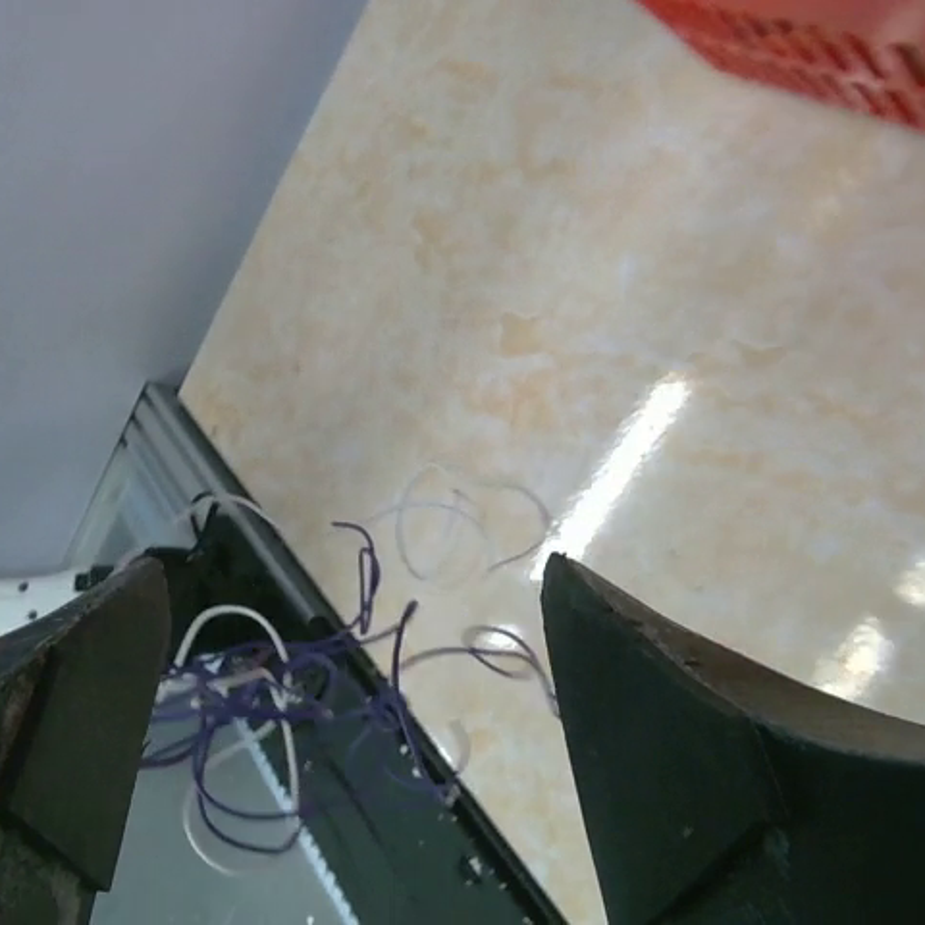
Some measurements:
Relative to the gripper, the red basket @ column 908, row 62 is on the right.
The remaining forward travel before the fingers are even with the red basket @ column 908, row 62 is 8.1 inches.
